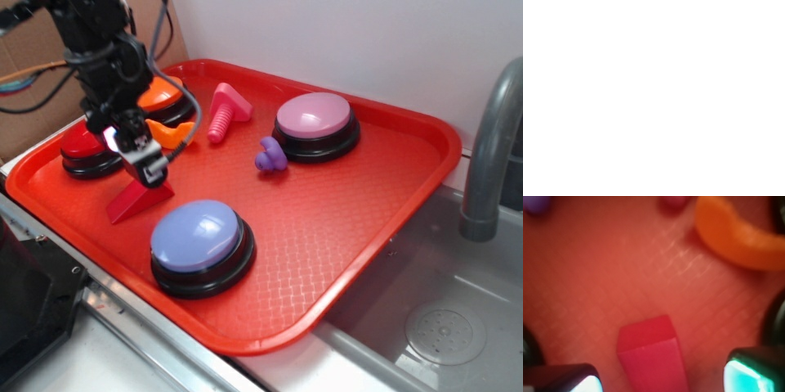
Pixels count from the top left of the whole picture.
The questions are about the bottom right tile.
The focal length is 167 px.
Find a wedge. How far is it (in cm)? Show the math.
Location: (655, 368)
Endpoints: (628, 378), (682, 363)
Apparent size = sqrt((682 - 628)**2 + (378 - 363)**2) = 56 px
Actual size ~ 2.8 cm
Distance from the camera = focal length * actual size / apparent size = 167 * 2.8 / 56 = 8.3 cm
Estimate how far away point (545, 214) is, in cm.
9.5
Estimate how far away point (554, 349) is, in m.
0.10
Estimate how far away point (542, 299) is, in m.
0.10
